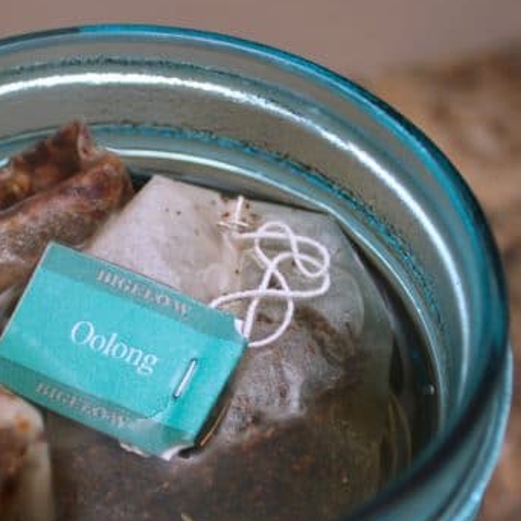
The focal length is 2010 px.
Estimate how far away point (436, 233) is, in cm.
23.1
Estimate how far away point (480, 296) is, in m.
0.216
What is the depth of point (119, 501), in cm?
22.1
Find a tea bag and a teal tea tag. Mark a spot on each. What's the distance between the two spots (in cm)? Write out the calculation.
Tea bag: pixel (267, 410), depth ≈ 23.0 cm
Teal tea tag: pixel (118, 351), depth ≈ 22.8 cm
Offset in the image plane ≈ 1.8 cm
Depth offset = 23.0 - 22.8 = 0.2 cm
Total distance = √(offset in the image plane² + depth offset²) = √(1.8² + 0.2²) = 1.8 cm
